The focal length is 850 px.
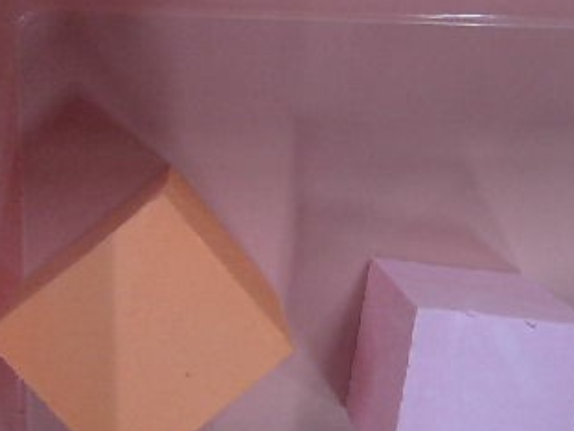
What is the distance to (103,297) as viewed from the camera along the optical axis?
0.826 ft

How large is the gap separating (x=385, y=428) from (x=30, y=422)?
0.413 feet

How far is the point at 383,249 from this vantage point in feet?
1.058

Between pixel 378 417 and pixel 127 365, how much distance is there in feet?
0.283

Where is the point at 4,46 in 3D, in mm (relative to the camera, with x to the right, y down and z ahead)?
(-90, -54, 281)

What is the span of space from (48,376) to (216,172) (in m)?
0.091

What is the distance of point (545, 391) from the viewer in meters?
0.273

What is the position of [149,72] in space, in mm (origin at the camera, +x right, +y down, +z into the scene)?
(-47, -49, 299)

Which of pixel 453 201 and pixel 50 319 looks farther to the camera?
pixel 453 201

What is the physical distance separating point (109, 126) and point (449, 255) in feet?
0.441

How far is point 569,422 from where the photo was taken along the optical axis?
276 mm

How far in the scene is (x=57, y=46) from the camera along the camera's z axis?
0.293 m

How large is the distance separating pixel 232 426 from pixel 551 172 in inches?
6.09

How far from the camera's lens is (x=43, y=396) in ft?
0.837

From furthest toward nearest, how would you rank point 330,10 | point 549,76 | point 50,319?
point 549,76, point 330,10, point 50,319

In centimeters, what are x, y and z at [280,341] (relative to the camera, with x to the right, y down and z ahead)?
(-0.2, 3.7, 26.0)

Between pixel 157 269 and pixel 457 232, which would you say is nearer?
pixel 157 269

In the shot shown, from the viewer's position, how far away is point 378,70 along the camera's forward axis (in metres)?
0.309

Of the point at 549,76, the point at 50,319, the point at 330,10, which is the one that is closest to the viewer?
the point at 50,319

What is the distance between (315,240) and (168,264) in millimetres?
80

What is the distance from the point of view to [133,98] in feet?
0.983

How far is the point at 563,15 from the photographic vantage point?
301 millimetres

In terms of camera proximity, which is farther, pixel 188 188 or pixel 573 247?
pixel 573 247
